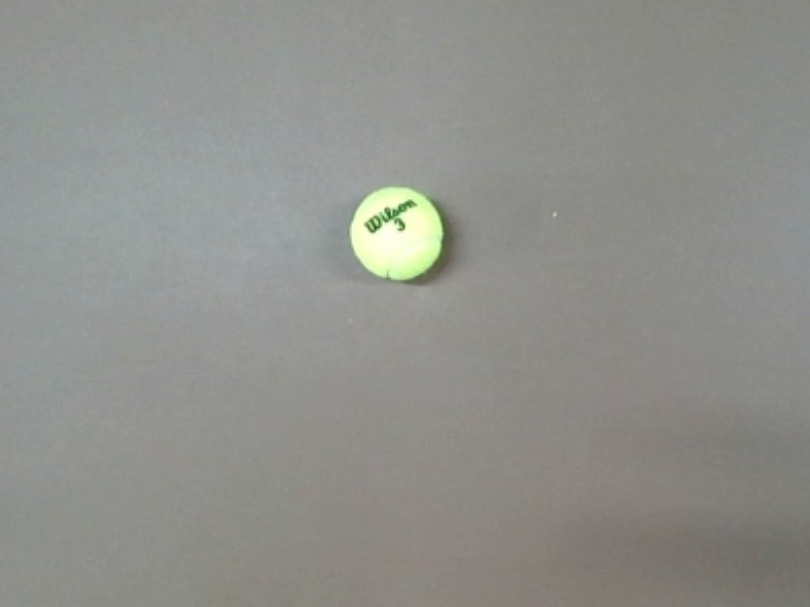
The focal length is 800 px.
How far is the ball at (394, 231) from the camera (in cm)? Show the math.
True span ≈ 6.7 cm
Endpoints: (364, 201), (429, 266)
Span in pixels = √((429 - 364)² + (266 - 201)²) = 92 px
Depth = focal length × true span / span in pixels = 800 × 6.7 / 92 = 58.3 cm
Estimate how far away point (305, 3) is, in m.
0.612
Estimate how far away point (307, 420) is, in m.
0.660
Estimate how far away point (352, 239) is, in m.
0.638
